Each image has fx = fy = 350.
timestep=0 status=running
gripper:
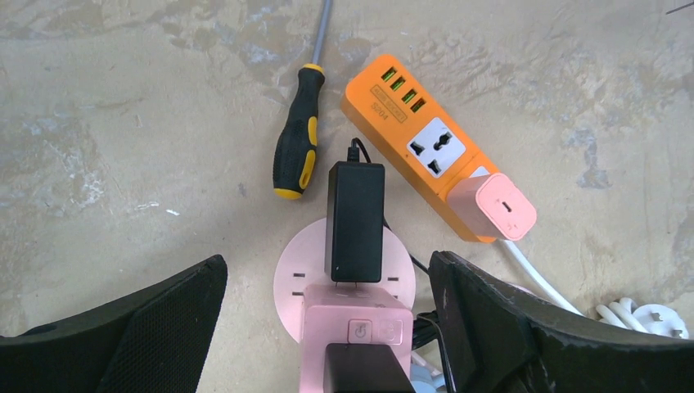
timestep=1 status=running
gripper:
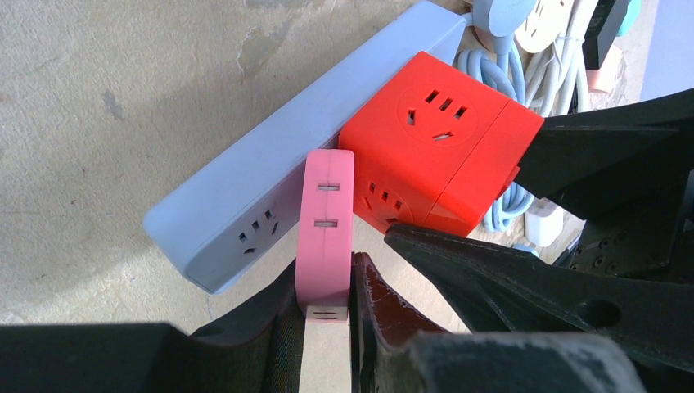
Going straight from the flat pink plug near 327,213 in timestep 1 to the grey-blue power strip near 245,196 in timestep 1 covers 1.3 inches.
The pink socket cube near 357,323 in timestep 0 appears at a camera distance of 7.2 inches.
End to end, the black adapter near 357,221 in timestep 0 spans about 2.7 inches.
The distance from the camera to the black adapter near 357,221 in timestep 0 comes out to 8.0 inches.
